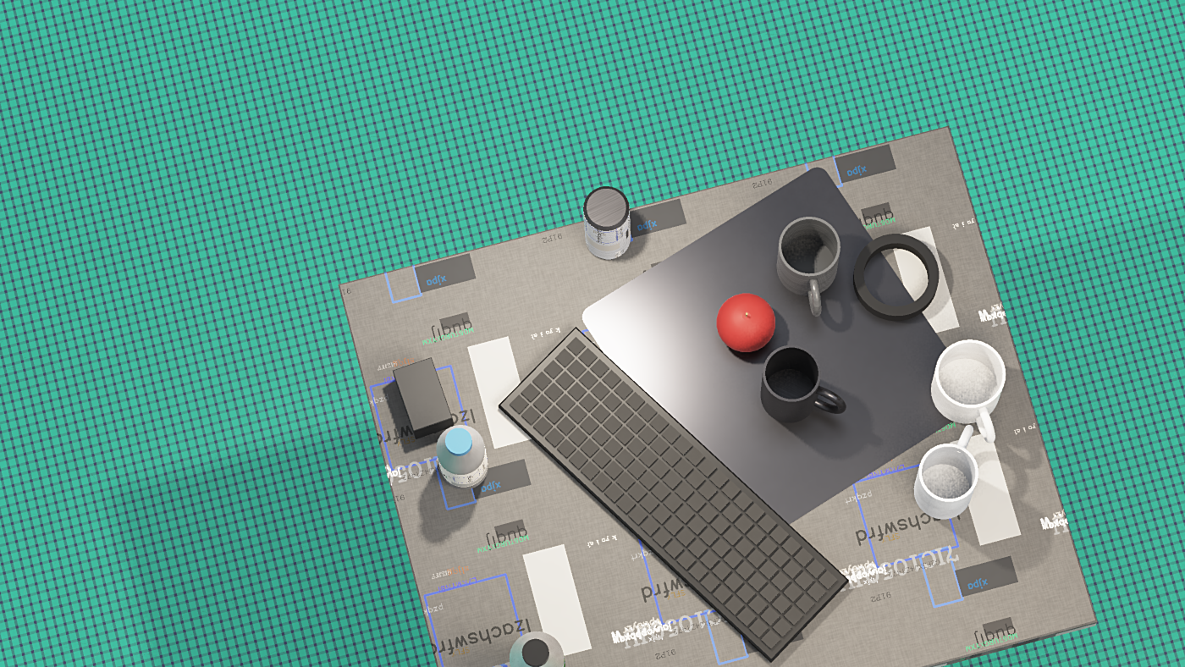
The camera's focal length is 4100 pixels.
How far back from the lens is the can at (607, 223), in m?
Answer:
4.67
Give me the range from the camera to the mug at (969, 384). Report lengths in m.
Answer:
4.75
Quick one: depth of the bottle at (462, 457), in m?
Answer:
4.62
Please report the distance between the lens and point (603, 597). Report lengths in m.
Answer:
4.70
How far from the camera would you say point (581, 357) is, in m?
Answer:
4.75
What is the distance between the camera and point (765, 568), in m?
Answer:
4.69
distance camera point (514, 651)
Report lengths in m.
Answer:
4.58
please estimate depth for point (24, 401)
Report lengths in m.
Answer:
5.72
